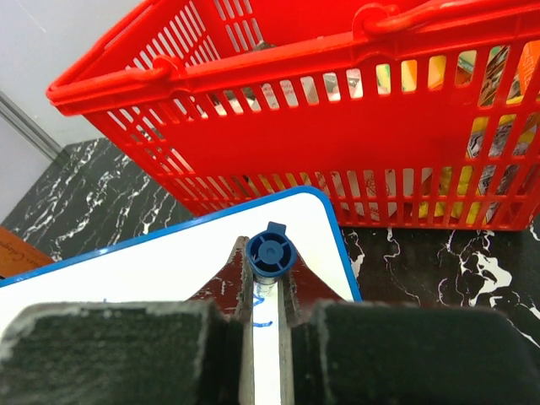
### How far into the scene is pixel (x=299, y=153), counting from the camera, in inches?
11.4 inches.

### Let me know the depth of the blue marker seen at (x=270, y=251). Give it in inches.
4.1 inches.

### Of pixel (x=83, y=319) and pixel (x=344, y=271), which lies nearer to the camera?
Pixel (x=83, y=319).

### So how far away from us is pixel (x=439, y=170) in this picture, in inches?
10.6 inches.

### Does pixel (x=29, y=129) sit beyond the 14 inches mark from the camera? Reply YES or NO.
YES.

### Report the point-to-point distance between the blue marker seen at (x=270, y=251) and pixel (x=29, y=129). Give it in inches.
34.8 inches.

